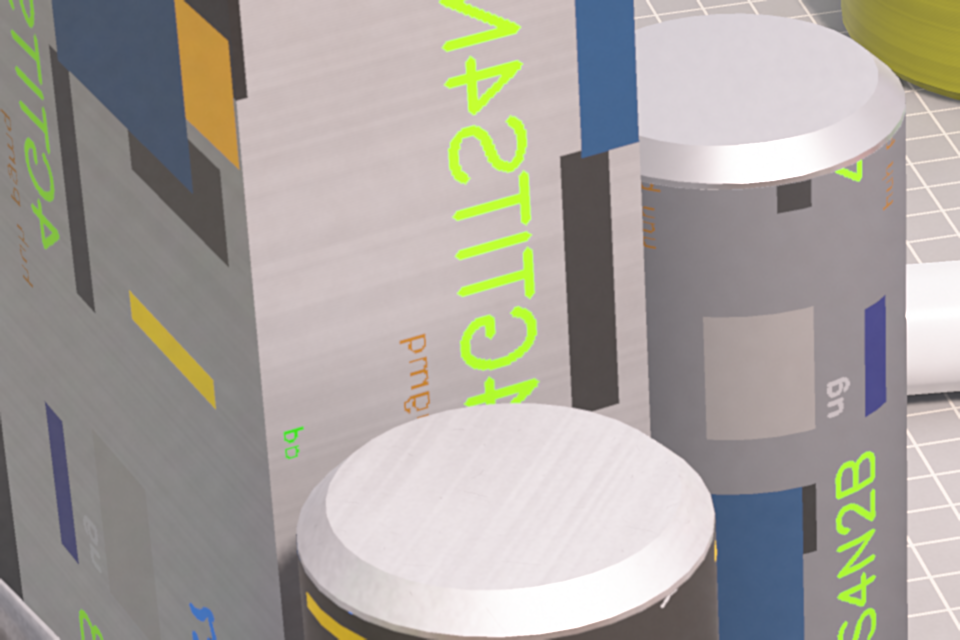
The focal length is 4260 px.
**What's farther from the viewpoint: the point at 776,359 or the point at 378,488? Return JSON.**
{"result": "point at 776,359"}

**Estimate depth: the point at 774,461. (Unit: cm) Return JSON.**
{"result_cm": 64.0}

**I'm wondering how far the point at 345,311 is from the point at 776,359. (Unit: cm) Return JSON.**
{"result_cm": 9.5}

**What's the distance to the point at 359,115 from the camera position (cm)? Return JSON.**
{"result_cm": 54.8}

